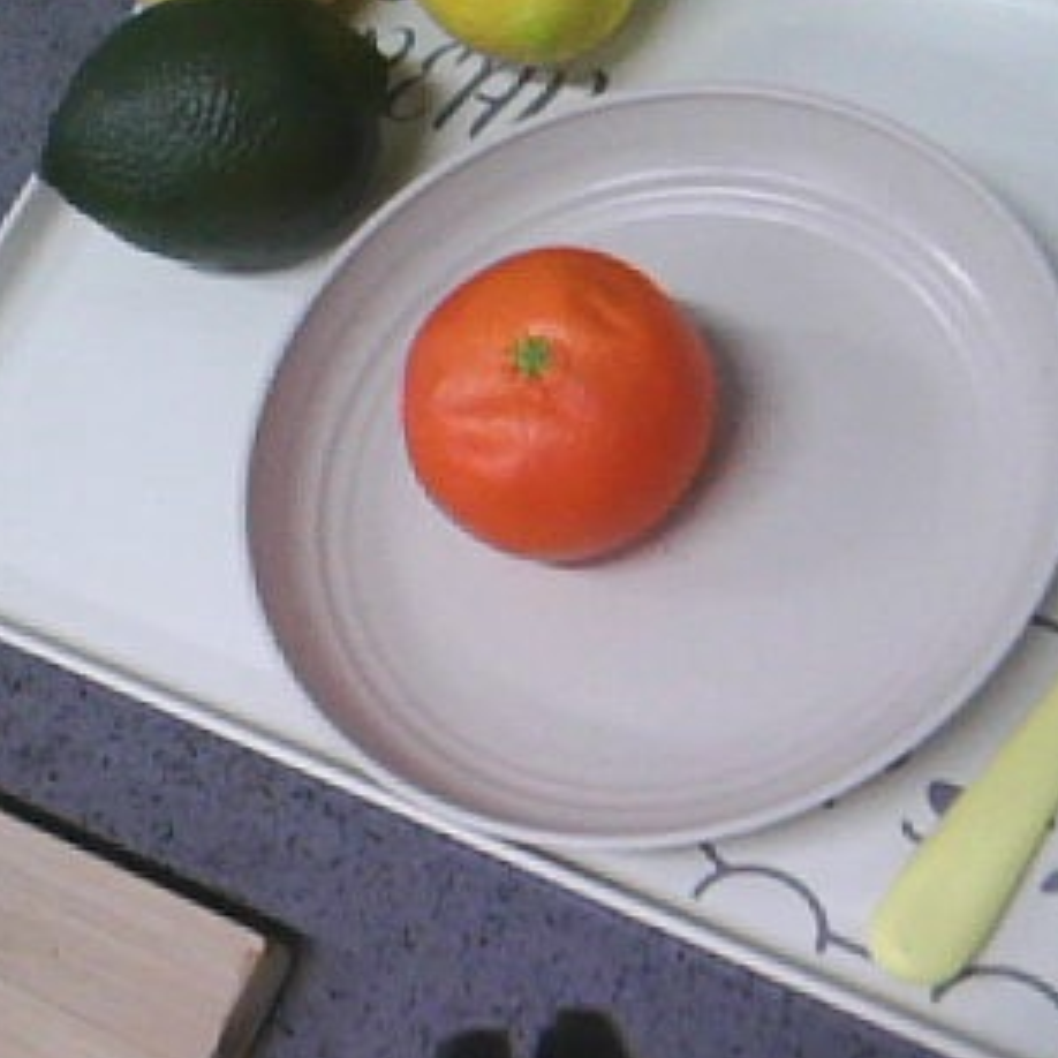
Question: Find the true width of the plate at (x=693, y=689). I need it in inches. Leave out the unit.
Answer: 7.8

